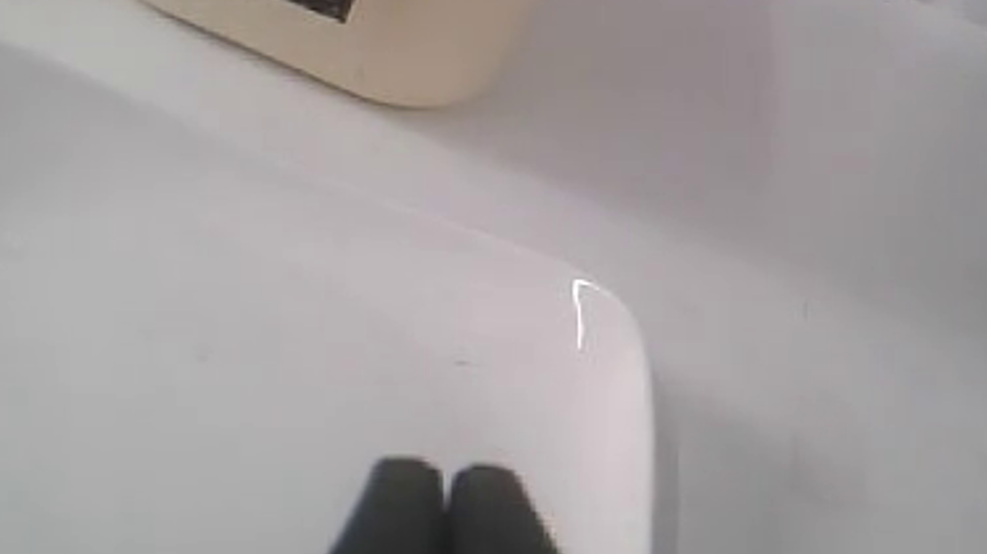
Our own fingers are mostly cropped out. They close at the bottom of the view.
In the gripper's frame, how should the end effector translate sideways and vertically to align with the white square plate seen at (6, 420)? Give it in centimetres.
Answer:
Left: 10.4 cm, then down: 8.6 cm.
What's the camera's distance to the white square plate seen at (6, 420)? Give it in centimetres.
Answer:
31.4 cm.
